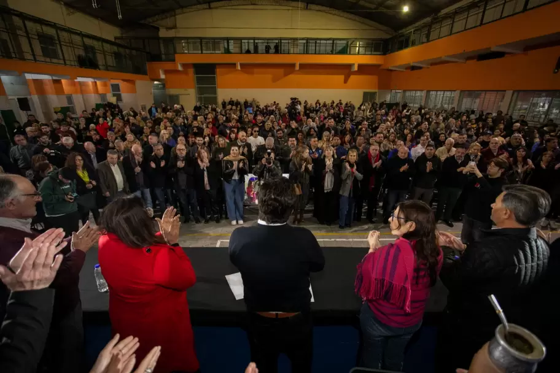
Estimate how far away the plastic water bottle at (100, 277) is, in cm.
246.9
